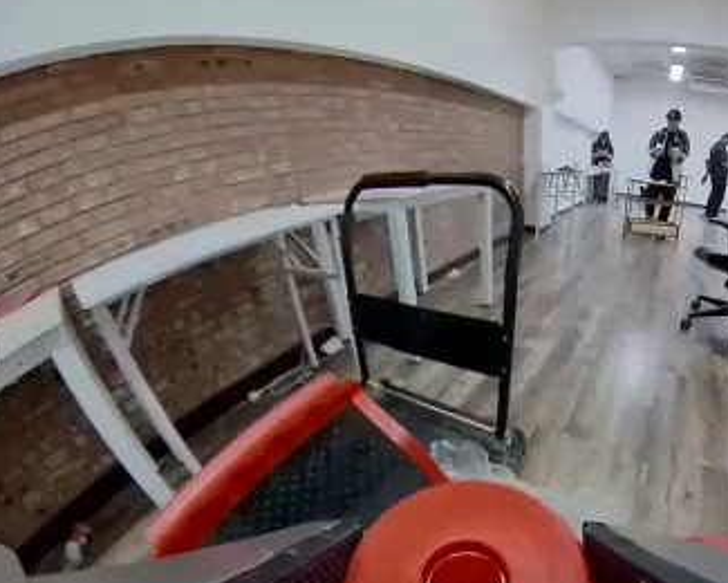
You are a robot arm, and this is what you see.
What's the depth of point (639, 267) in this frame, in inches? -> 89.0 in, roughly.
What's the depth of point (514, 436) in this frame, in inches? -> 30.6 in, roughly.
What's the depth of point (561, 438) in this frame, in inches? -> 36.2 in, roughly.
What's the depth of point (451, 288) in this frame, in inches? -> 93.5 in, roughly.
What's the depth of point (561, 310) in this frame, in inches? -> 70.4 in, roughly.
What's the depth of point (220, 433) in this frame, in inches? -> 53.3 in, roughly.
